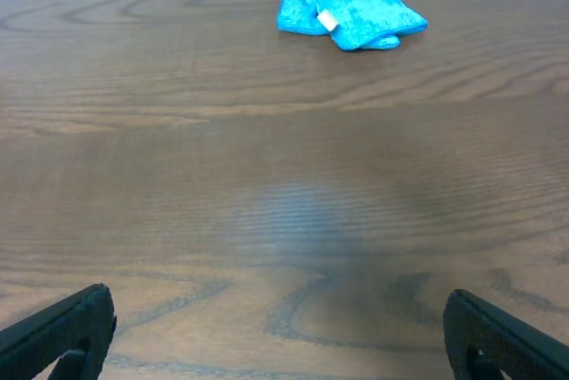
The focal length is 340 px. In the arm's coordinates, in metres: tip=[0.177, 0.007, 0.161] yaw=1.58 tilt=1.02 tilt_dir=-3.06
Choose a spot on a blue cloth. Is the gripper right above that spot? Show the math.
Blue cloth: pixel (373, 20)
Going straight down, the gripper lands at: (303, 374)
Error right in the picture: about 0.094 m
Error up in the picture: about 0.352 m
Picture right, in the arm's axes = (cos(yaw), sin(yaw)) = (cos(1.58), sin(1.58)) = (-0.009, 1.000)
Picture up, in the arm's axes = (-sin(yaw), cos(yaw)) = (-1.000, -0.009)
Move = error right * picture right + error up * picture up = 0.094 * (-0.009, 1.000) + 0.352 * (-1.000, -0.009) = (-0.353, 0.091) m
Goal = tip + move = (0.177, 0.007) + (-0.353, 0.091) = (-0.176, 0.098) m
Distance to move = sqrt((-0.353)^2 + 0.091^2) = 0.365 m
Lined up (within 0.02 m)? 0.365 >= 0.02, so no
